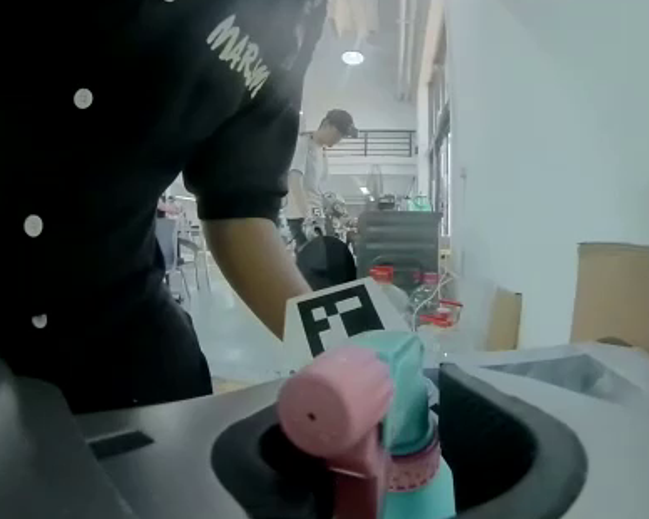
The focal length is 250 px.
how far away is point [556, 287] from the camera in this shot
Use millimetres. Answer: The depth is 593 millimetres.
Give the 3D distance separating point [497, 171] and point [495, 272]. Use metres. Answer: Around 0.549 metres.
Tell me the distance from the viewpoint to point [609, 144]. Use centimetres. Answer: I'd say 31.6 centimetres.
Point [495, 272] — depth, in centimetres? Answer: It's about 113.0 centimetres away.
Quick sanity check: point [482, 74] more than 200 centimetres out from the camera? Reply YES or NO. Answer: NO
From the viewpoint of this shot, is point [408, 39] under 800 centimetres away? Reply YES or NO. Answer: YES
